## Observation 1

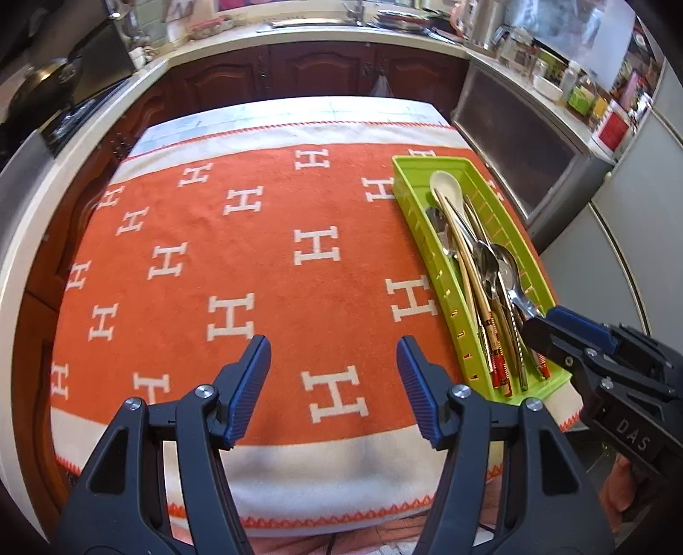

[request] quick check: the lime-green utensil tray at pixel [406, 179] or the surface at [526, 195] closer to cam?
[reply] The lime-green utensil tray at pixel [406, 179].
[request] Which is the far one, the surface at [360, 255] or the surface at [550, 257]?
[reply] The surface at [550, 257].
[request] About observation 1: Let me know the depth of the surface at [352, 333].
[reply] 229mm.
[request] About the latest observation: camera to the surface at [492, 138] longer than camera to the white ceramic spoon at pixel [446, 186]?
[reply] Yes.
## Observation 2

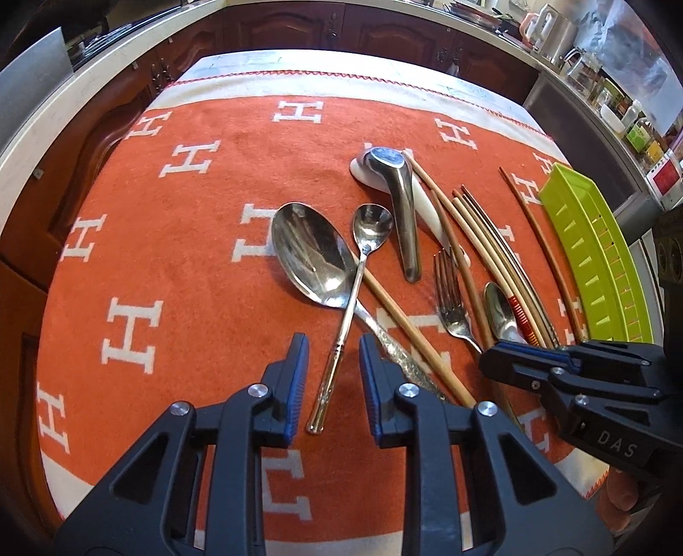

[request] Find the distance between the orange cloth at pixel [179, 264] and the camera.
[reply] 146mm.
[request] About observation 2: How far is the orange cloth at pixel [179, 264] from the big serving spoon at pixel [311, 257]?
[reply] 86mm.
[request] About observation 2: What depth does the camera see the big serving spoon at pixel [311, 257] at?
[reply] 143mm.
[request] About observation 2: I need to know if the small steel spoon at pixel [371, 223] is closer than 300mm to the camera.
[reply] Yes.
